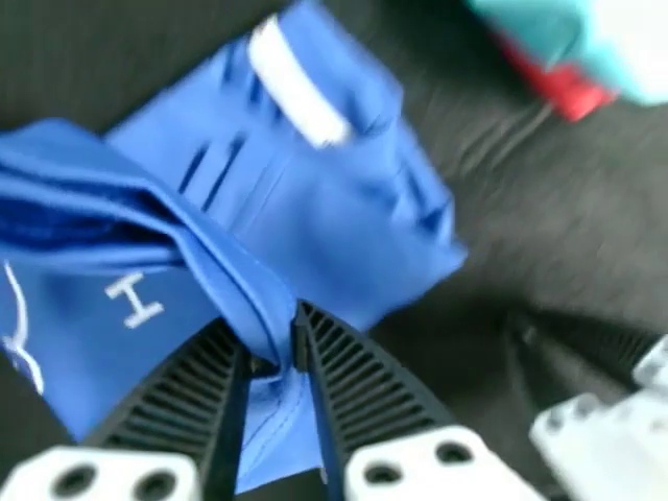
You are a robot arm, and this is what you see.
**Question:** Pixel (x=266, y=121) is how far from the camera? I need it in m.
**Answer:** 0.197

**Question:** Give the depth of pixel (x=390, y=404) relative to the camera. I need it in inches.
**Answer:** 3.5

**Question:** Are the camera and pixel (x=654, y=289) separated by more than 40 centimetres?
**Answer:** No

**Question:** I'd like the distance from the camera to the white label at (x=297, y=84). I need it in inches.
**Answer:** 7.6

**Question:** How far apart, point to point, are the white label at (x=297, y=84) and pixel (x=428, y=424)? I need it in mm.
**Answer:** 149

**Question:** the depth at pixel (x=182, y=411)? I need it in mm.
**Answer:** 88

